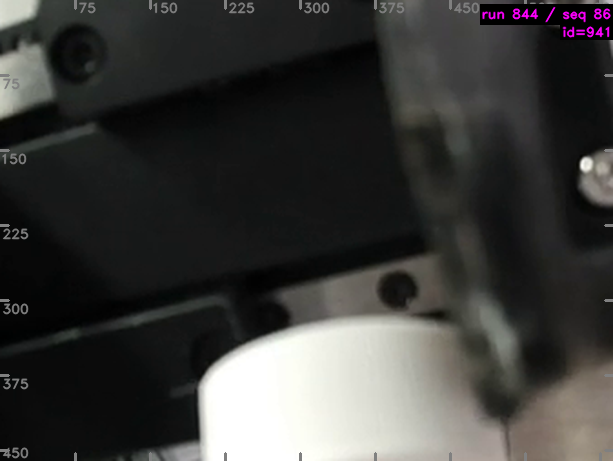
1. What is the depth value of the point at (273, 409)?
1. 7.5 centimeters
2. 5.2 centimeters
1.
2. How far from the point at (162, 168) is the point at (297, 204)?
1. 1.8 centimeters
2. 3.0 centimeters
1.
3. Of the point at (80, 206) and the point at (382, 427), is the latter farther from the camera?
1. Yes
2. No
2.
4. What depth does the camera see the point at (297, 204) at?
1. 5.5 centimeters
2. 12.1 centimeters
2.
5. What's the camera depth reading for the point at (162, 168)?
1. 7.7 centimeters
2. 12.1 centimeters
2.
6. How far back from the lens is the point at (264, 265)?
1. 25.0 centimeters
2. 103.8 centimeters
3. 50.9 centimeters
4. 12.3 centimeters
4.
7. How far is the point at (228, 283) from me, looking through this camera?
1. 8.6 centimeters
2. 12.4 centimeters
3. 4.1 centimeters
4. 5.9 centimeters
2.
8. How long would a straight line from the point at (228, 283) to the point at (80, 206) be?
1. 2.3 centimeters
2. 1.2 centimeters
1.
